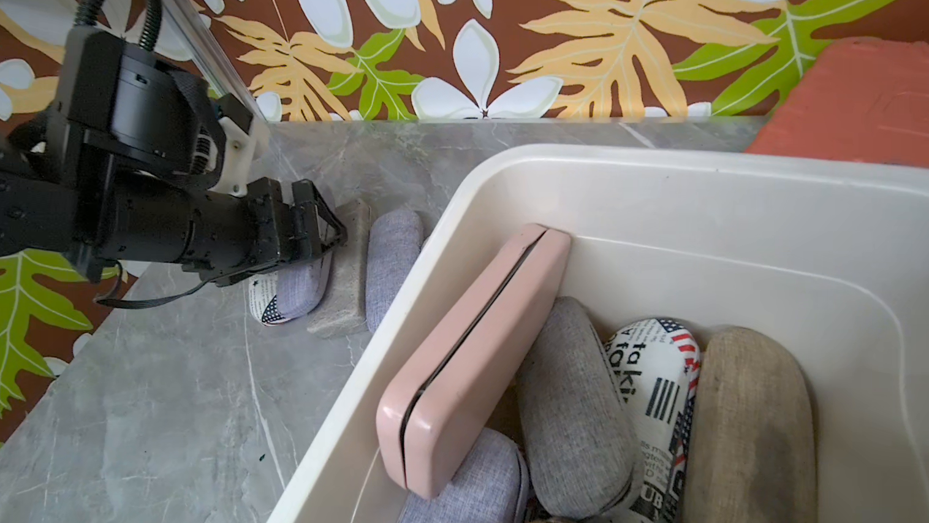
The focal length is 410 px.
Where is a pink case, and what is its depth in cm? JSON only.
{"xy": [442, 394], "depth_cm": 17.5}
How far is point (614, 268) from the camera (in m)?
0.264
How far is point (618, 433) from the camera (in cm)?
20.0
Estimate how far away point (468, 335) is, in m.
0.199
